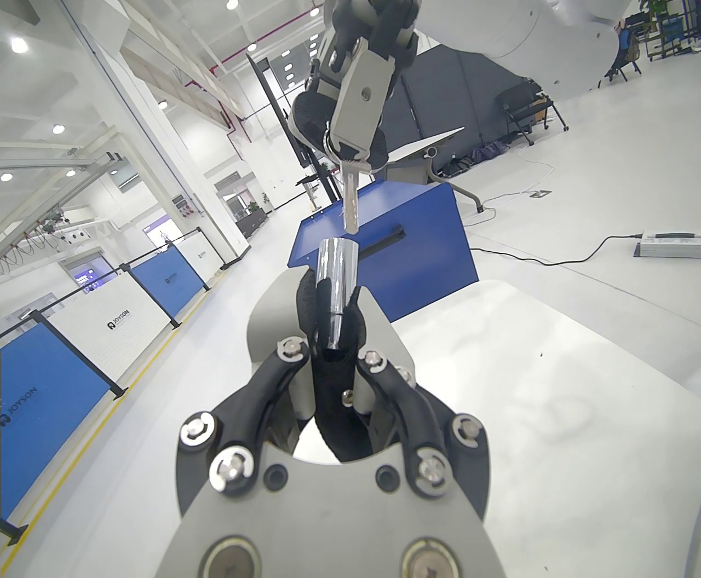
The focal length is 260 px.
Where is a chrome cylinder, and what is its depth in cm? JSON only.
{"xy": [337, 265], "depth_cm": 12.7}
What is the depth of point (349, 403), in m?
0.107
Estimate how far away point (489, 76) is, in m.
3.281
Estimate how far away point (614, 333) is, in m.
0.927
